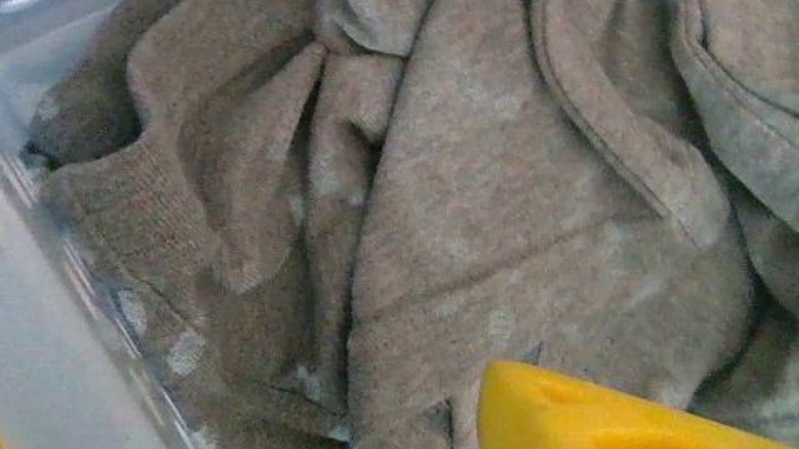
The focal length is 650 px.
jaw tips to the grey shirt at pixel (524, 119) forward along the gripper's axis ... 4.8cm
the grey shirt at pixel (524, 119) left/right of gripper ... Right
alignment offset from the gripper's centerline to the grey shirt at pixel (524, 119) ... Right: 4.1cm; up: 2.2cm
